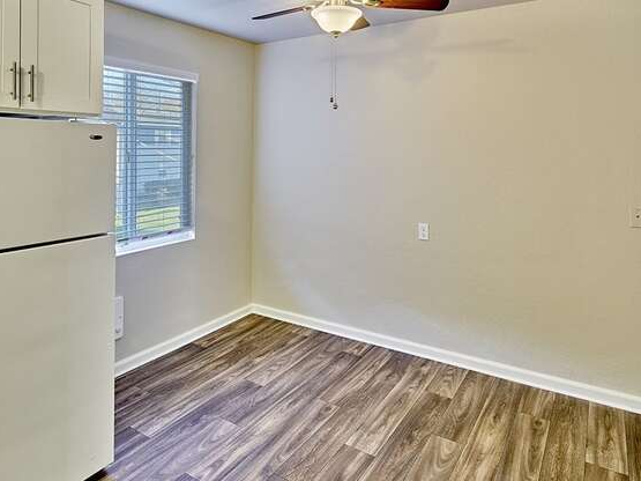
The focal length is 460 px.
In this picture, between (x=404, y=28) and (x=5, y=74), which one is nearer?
(x=5, y=74)

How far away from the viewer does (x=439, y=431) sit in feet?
7.94

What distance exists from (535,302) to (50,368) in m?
2.60

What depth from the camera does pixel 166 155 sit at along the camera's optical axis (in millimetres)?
3291

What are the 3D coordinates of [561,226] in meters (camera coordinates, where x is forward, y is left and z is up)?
(2.69, -1.44, 0.09)

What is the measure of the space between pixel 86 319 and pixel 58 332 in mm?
115

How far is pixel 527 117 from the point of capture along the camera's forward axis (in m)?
2.73

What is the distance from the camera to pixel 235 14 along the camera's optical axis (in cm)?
298

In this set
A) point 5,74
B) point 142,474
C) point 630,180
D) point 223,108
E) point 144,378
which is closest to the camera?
point 5,74

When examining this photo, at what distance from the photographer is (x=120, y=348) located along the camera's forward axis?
3.05 m

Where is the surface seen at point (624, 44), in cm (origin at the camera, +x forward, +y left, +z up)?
(243, -165, 106)

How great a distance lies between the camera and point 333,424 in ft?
8.14

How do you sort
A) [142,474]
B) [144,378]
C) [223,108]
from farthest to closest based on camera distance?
[223,108] > [144,378] > [142,474]

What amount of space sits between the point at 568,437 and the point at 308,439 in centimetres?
136

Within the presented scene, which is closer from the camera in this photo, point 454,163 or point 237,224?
point 454,163

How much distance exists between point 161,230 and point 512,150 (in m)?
2.43

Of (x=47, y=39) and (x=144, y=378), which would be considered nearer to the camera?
(x=47, y=39)

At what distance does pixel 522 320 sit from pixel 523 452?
89 cm

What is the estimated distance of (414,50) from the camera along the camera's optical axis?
3.08 metres

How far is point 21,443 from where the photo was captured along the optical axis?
175 cm

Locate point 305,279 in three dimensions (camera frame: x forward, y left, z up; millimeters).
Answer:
(3821, 123, -322)

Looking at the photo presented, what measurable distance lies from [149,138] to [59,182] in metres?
1.46

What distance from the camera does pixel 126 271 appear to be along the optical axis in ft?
10.0
